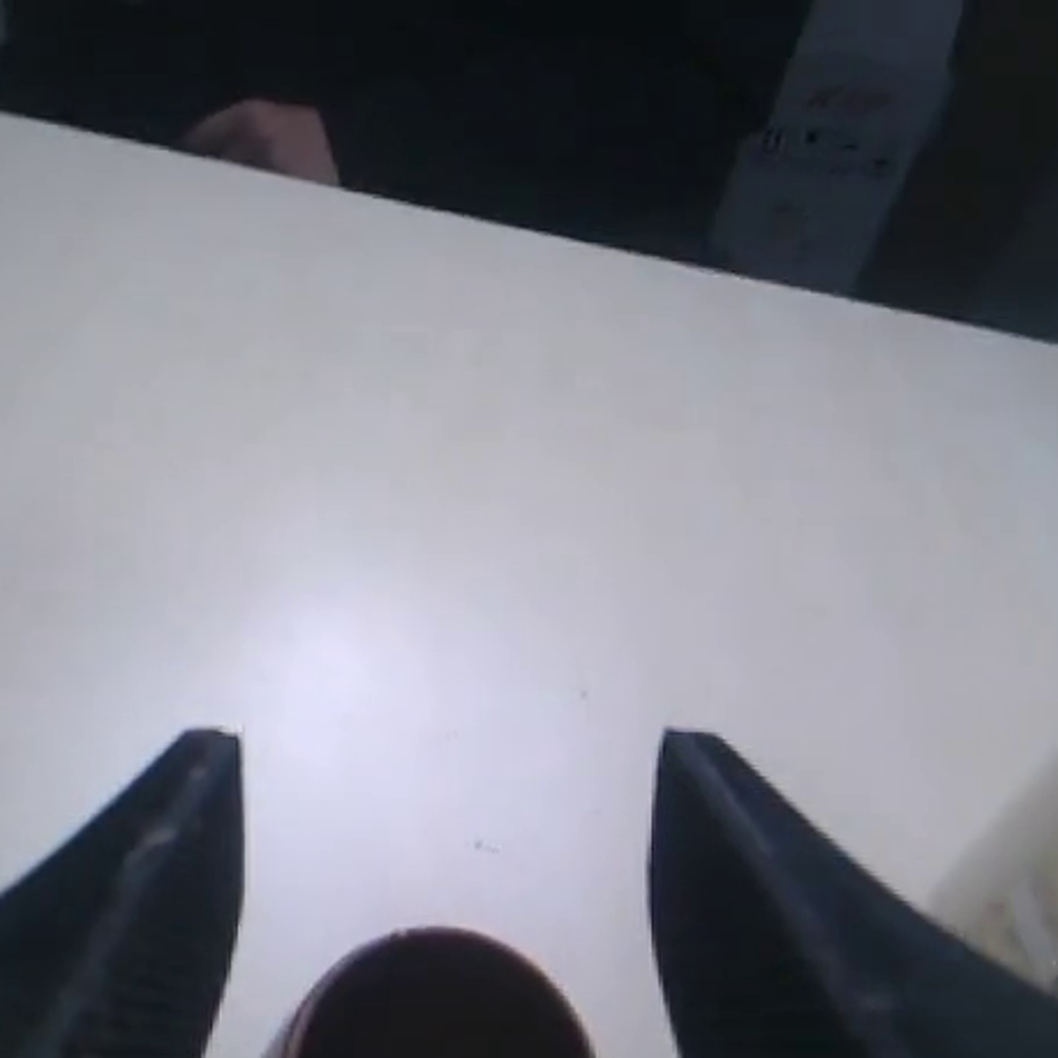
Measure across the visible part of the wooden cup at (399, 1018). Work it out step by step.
Physical size ≈ 5.8 cm
Opposite edges: (294, 1018), (578, 1018)
Apparent size = 578 - 294 = 284 px
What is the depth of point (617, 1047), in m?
0.318
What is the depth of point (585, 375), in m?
0.560
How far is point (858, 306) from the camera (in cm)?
67.4
